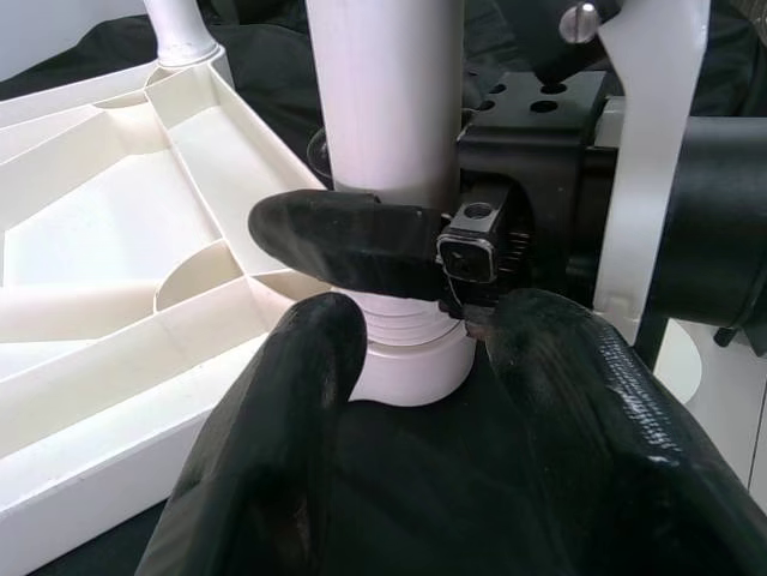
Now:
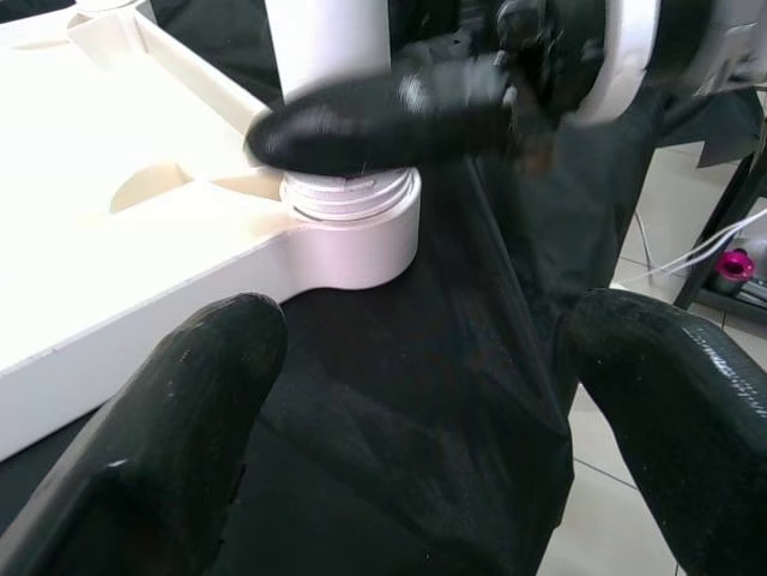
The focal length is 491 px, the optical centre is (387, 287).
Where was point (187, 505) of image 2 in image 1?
on the gripper
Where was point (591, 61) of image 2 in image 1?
moved
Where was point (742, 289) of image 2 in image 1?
out of view
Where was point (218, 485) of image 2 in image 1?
on the gripper
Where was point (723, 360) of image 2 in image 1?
on the gripper
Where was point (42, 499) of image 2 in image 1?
on the gripper
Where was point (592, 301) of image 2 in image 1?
on the gripper
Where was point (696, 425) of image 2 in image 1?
on the gripper
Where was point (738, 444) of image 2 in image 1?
on the gripper
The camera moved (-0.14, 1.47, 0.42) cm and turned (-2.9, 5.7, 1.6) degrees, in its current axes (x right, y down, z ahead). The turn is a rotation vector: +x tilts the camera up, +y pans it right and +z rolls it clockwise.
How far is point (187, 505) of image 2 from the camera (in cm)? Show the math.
Same point in image 1: it moves with the camera, so can't triangulate
Estimated depth ≈ 5.9 cm
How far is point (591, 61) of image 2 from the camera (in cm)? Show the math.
Same point in image 1: it moved, so can't triangulate
Estimated depth ≈ 12.0 cm
